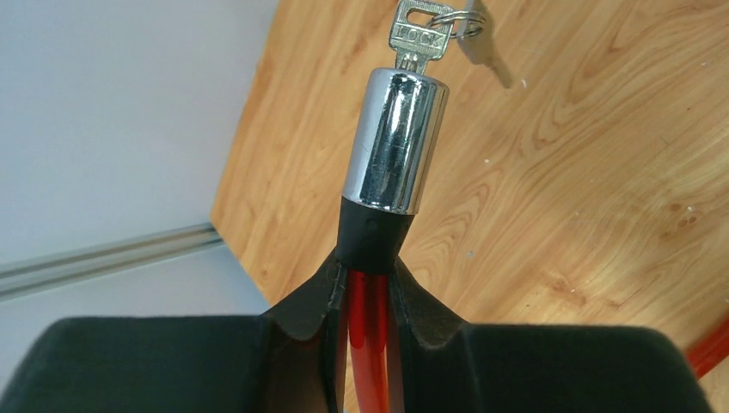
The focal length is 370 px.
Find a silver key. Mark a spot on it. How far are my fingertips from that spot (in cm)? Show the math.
Where the fingertips would meet: pixel (369, 256), depth ≈ 14.9 cm
Silver key: pixel (419, 43), depth ≈ 10.7 cm
Ahead = object depth − fingertip depth = 10.7 − 14.9 = -4.2 cm
Right of the fingertips ≈ 1.5 cm
Down from the fingertips ≈ -6.7 cm
Distance = √(ahead² + right² + down²) = √((-4.2)² + 1.5² + (-6.7)²) = 8.0 cm
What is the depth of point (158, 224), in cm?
54.3
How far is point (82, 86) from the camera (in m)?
0.35
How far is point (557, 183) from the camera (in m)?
0.28
